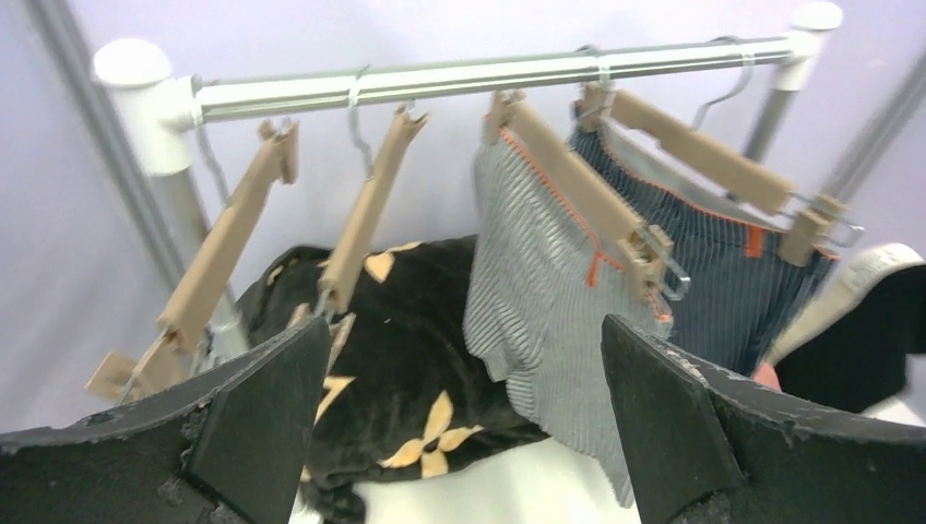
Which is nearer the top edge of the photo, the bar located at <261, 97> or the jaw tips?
The bar located at <261, 97>.

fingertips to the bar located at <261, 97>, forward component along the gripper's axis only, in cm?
Approx. 14.2cm.

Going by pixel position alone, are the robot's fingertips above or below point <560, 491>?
Above.

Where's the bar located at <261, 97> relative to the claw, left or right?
Left.

